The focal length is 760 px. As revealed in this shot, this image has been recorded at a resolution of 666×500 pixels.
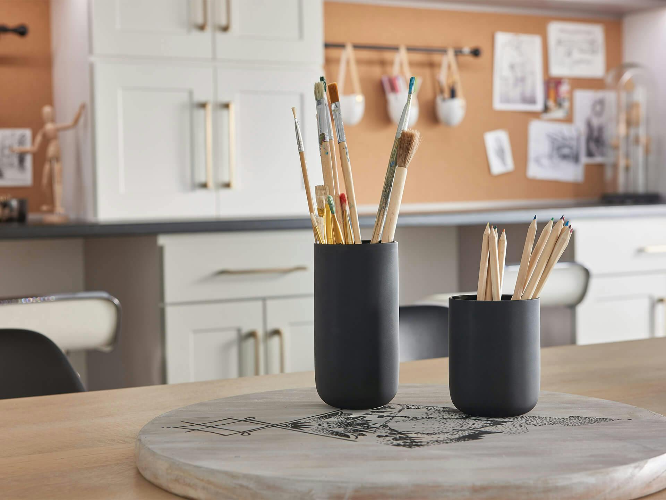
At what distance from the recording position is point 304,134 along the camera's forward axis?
8.26 ft

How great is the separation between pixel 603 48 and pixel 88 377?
2.61 m

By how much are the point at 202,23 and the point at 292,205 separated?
632mm

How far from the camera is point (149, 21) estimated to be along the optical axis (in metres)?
2.28

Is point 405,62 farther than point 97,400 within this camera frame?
Yes

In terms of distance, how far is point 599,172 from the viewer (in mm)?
3434

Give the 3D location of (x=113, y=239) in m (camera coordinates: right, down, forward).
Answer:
(-0.71, -0.04, 2.46)

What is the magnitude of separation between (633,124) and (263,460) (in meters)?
3.12

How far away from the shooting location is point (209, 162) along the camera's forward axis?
92.6 inches

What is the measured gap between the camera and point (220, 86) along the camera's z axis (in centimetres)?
238

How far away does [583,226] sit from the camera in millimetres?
2600

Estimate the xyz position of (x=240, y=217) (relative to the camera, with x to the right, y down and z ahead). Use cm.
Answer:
(-29, -10, 237)

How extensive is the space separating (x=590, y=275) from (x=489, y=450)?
5.40 feet

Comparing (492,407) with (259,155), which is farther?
(259,155)

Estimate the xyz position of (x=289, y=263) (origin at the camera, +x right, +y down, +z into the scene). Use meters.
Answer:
(-0.13, 0.04, 2.25)

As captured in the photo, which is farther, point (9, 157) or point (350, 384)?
point (9, 157)

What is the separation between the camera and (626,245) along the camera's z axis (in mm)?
2676

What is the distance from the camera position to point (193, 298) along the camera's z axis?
7.06 ft

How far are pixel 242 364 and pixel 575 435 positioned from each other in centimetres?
169

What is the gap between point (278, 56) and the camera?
2439mm

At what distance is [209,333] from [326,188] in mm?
1530

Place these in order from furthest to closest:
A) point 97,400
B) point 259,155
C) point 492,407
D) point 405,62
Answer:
point 405,62 > point 259,155 > point 97,400 > point 492,407

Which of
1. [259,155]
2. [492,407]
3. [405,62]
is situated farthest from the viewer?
[405,62]
